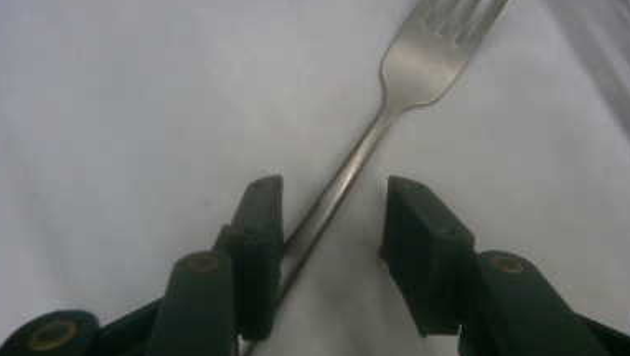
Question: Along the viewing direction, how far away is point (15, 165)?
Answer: Depth: 11.8 cm.

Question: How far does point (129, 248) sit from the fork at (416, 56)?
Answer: Approximately 11.2 cm.

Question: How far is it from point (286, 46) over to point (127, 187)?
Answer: That's roughly 7.1 cm.

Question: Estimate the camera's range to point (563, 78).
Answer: Estimated at 11.7 cm.

